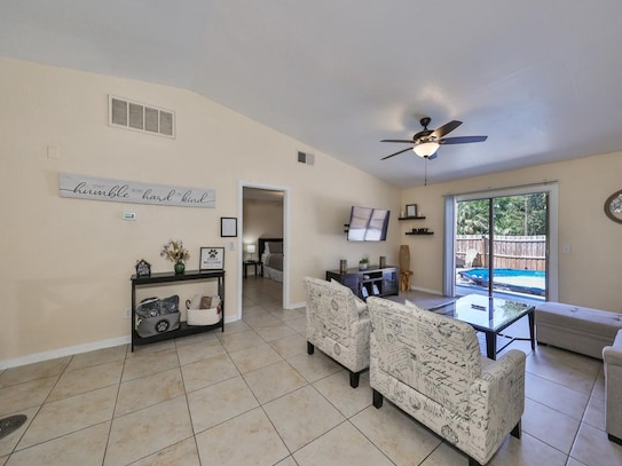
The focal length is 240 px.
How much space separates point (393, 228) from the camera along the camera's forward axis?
605 centimetres

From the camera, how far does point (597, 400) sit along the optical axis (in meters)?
1.95

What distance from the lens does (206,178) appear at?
3438 millimetres

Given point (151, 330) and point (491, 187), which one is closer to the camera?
point (151, 330)

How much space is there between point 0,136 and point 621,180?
749 cm

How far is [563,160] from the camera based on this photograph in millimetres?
3757

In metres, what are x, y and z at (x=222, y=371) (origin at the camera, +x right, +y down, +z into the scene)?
(-0.87, 1.36, 2.39)

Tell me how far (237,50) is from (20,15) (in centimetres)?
178

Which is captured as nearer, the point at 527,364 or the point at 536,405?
the point at 536,405

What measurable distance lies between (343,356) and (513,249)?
15.3ft

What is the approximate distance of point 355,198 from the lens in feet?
16.9

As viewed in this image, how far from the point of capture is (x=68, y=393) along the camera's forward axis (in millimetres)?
2073

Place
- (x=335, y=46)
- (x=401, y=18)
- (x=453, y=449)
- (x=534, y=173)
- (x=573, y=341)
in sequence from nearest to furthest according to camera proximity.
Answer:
(x=453, y=449)
(x=401, y=18)
(x=335, y=46)
(x=573, y=341)
(x=534, y=173)

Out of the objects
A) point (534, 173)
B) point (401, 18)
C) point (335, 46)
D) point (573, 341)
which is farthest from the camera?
point (534, 173)

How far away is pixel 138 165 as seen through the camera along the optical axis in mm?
3001

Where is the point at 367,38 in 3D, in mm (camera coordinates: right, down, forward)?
(496, -1711, 2075)

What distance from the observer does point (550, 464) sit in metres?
1.42

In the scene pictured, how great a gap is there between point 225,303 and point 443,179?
4911 mm

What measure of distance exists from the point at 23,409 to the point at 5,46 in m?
3.26

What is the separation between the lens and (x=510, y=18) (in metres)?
1.72

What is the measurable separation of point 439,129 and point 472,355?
221cm

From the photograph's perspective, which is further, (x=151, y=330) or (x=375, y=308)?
(x=151, y=330)

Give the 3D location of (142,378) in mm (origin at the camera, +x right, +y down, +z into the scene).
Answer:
(-1570, 1357, 2280)
